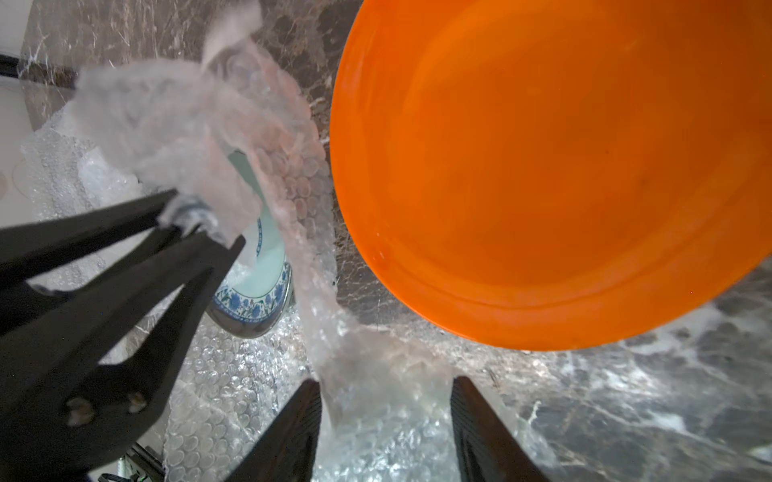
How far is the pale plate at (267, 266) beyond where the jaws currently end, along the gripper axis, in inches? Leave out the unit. 4.2
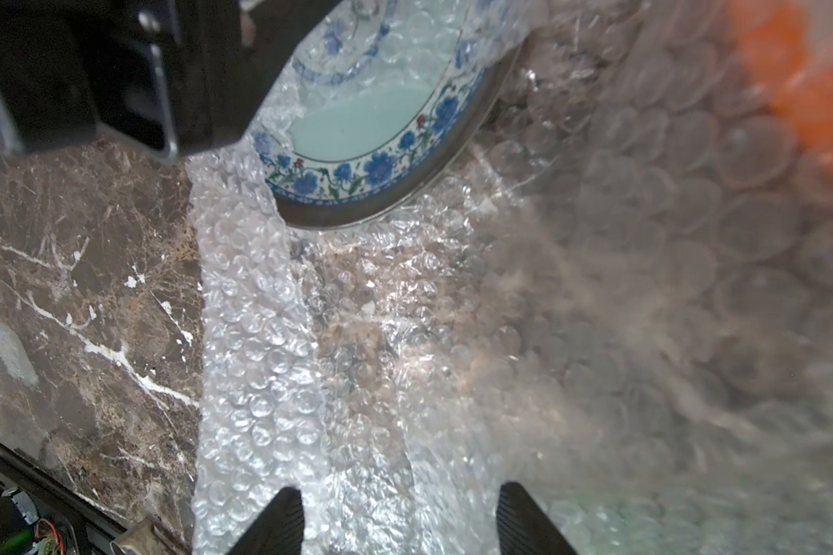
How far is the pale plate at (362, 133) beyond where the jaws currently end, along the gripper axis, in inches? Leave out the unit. 3.3
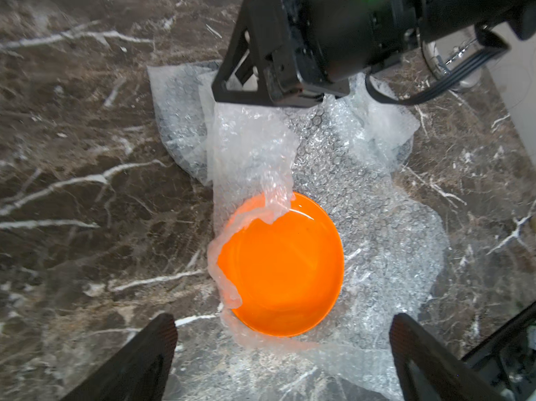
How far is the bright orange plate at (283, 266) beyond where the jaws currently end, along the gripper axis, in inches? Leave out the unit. 5.7
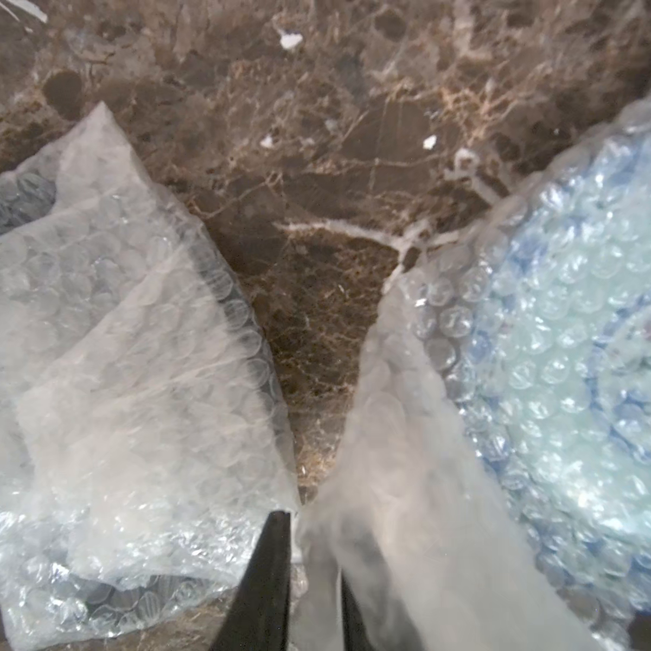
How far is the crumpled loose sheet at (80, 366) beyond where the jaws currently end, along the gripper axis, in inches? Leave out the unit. 1.4
